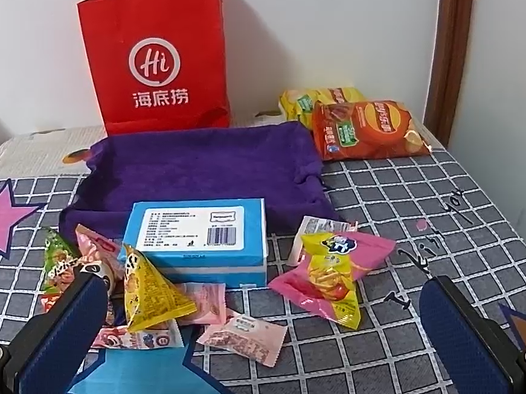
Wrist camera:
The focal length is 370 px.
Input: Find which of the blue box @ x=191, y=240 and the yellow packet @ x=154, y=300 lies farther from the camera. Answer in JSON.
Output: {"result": "blue box"}
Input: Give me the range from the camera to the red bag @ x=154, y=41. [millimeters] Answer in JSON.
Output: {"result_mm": 539}
